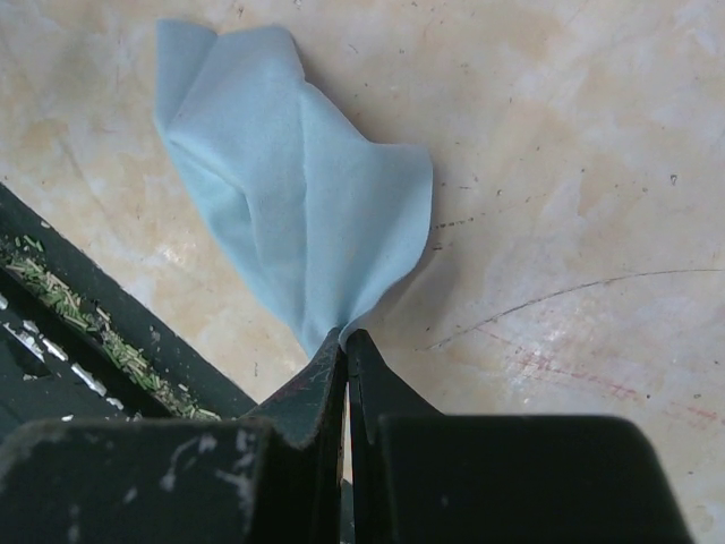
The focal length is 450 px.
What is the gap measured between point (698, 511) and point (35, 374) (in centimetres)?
26.7

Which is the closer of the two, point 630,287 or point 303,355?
point 630,287

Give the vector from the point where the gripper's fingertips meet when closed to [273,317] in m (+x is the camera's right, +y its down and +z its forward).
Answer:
(-0.031, -0.004, 0.024)

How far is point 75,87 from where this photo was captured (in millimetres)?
182

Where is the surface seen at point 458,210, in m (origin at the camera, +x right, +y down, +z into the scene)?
(0.033, -0.023, 0.155)

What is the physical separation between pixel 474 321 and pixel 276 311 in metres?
0.071

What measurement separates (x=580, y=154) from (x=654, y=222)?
32 mm

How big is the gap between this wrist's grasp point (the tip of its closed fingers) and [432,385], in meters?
0.038

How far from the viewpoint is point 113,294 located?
0.205m

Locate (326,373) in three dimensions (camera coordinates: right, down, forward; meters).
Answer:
(-0.008, 0.022, 0.101)

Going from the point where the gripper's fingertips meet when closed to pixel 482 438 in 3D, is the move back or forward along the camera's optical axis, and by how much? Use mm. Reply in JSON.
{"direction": "back", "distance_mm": 116}

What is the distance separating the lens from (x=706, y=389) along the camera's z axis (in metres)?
0.144

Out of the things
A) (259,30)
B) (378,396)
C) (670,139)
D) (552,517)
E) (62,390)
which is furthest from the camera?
(62,390)

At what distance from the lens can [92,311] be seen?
0.687 ft

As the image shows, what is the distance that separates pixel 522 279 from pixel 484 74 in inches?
2.80

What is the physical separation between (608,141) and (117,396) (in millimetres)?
217

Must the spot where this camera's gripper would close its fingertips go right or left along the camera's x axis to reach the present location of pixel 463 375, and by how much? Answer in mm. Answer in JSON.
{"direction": "right", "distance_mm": 40}

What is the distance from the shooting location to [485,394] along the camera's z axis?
0.522ft

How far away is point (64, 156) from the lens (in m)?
0.186

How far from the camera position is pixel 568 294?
15.0 cm

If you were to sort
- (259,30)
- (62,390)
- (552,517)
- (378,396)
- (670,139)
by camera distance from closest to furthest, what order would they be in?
1. (552,517)
2. (378,396)
3. (670,139)
4. (259,30)
5. (62,390)

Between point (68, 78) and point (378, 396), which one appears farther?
point (68, 78)

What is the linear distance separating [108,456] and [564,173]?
0.496 ft

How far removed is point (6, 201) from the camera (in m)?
0.213

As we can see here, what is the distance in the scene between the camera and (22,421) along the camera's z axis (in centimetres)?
20.1

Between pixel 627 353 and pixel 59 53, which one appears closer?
pixel 627 353

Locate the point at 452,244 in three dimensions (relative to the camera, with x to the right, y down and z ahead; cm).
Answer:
(3.2, -1.1, 15.7)
